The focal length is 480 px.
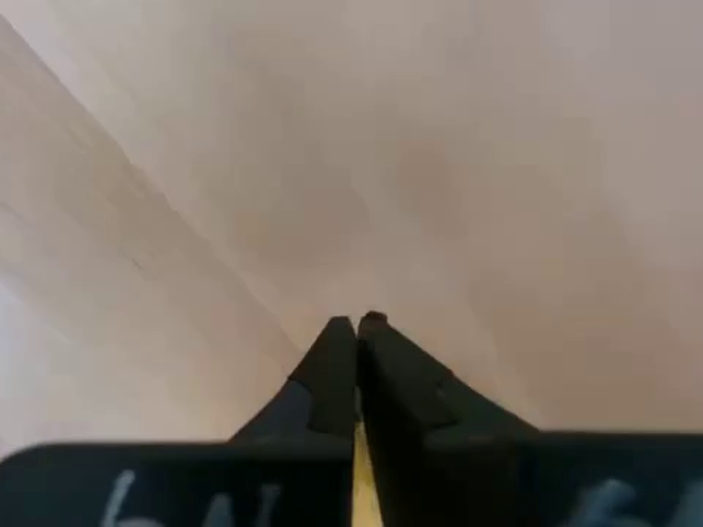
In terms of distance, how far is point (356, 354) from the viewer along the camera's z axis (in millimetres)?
86

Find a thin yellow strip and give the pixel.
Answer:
(358, 467)

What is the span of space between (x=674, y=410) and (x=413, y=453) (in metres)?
0.158

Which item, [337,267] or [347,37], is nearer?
[347,37]

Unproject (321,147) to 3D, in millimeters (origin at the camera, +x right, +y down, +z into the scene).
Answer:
(-8, -29, 119)

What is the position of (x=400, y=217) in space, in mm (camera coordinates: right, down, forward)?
(13, -13, 130)

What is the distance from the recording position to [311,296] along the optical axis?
5.33 inches

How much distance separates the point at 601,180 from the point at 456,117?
0.046 meters

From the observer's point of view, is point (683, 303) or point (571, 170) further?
point (683, 303)

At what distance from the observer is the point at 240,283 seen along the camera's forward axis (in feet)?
0.427

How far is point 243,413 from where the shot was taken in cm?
14.8

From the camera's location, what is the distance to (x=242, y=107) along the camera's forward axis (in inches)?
4.42

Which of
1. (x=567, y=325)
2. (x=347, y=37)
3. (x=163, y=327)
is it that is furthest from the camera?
(x=567, y=325)

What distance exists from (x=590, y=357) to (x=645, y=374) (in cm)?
2.3

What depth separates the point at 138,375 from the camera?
0.448ft

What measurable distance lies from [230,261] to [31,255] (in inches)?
2.07

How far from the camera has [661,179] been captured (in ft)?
0.452

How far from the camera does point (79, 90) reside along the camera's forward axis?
105 millimetres
